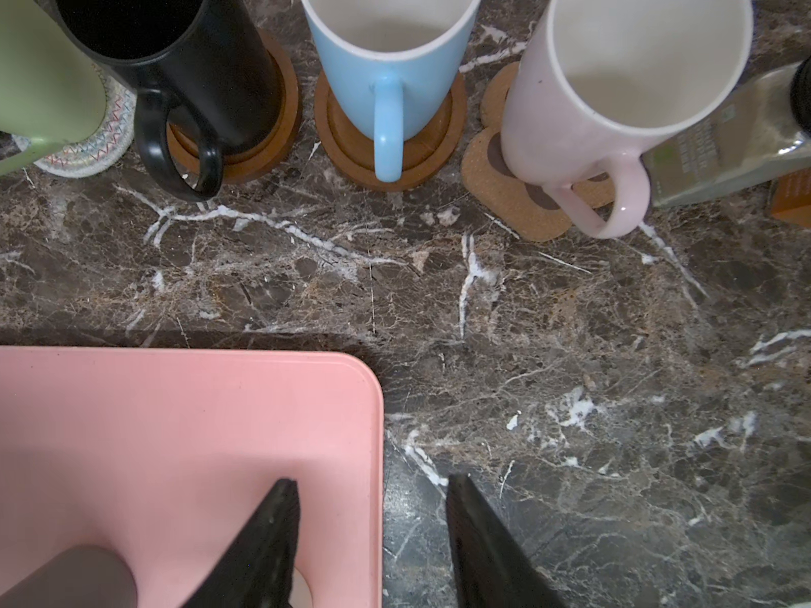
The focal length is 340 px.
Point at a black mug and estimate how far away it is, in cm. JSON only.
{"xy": [186, 51], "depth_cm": 15.8}
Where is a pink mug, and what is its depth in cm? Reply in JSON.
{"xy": [628, 68], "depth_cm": 18.3}
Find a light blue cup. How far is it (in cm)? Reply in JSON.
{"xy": [385, 87], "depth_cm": 15.1}
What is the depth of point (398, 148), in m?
0.15
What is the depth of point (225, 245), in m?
0.26
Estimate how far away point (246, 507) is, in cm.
25.1
